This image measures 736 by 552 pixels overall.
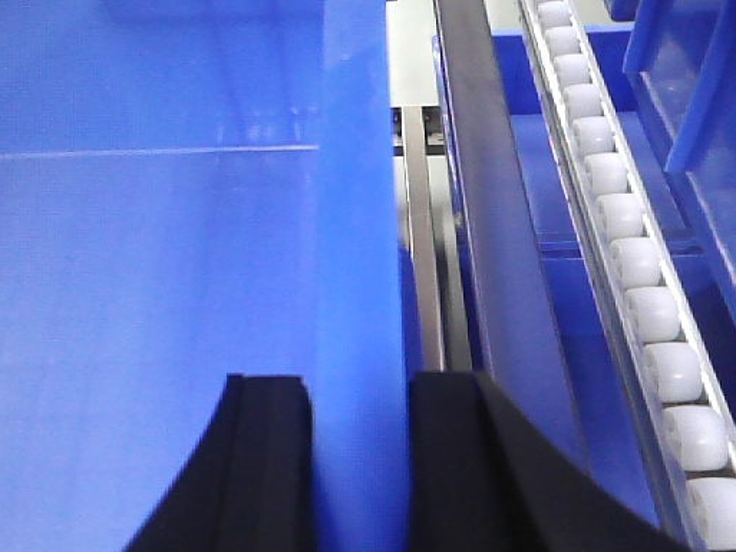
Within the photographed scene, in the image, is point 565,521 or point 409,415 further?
point 409,415

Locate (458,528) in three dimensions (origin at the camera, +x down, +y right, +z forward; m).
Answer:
(0.027, 0.010, 0.078)

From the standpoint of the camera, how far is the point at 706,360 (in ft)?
1.22

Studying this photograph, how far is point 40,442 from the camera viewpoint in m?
0.27

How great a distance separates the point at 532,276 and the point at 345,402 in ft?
0.85

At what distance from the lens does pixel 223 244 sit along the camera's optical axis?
1.038ft

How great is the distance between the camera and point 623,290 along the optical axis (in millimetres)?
414

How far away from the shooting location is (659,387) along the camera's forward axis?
374mm

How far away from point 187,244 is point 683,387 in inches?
10.15

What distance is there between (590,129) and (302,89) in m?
0.26

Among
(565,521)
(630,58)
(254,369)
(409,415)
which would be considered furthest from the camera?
(630,58)

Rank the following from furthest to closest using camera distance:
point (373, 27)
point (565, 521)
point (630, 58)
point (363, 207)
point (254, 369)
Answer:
1. point (630, 58)
2. point (254, 369)
3. point (373, 27)
4. point (363, 207)
5. point (565, 521)

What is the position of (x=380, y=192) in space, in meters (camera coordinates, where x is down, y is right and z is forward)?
(-0.016, 0.003, 0.136)

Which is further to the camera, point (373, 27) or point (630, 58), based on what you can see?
point (630, 58)

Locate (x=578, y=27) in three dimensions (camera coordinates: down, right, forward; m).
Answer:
(-0.200, 0.170, 0.562)

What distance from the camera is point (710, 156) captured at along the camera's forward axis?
411mm

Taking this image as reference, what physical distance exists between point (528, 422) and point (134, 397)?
0.22m

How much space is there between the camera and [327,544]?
0.310 ft

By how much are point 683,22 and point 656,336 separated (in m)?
0.21

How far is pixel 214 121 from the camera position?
1.045 ft

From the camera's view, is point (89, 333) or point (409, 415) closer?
point (409, 415)

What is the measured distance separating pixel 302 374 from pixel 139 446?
69 millimetres

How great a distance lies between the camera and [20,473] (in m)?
0.27
